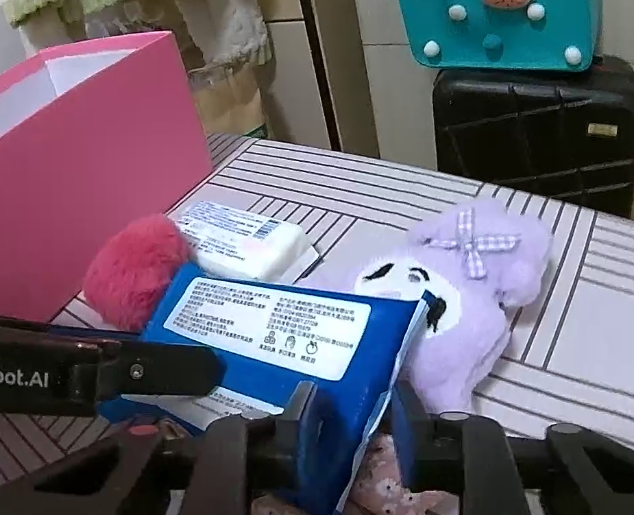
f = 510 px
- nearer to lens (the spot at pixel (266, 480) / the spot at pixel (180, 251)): spot at pixel (266, 480)
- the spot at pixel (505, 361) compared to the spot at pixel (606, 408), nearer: spot at pixel (606, 408)
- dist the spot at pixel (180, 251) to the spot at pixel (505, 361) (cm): 15.5
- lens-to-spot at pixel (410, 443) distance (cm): 10.4
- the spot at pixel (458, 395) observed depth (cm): 16.4
